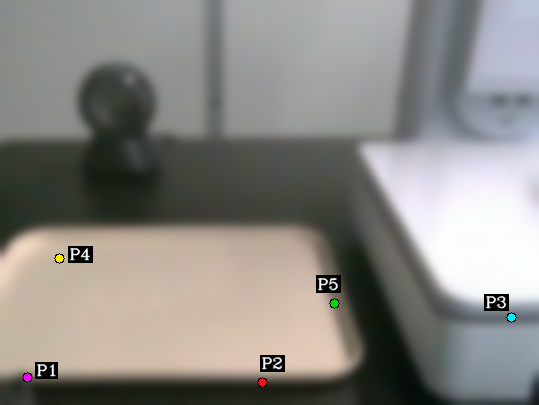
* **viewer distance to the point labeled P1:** 400mm
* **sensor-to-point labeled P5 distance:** 499mm
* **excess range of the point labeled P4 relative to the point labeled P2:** 150mm
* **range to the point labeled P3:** 367mm
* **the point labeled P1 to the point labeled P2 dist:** 164mm
